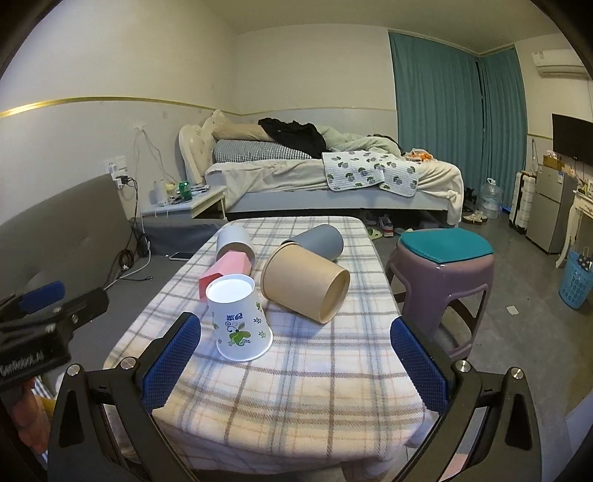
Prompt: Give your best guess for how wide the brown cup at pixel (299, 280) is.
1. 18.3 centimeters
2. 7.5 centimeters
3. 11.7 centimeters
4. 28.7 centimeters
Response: 2

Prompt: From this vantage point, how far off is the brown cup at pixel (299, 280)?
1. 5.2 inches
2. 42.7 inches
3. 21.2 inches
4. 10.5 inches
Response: 4

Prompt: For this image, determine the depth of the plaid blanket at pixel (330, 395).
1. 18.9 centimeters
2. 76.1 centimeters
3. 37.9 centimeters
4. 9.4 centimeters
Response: 1

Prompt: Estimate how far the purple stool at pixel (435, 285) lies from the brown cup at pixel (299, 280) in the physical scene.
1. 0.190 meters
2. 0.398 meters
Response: 2

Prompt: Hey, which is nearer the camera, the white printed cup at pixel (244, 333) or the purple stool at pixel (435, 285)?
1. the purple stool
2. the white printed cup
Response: 2

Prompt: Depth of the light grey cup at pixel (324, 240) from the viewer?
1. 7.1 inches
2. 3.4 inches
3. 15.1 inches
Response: 3

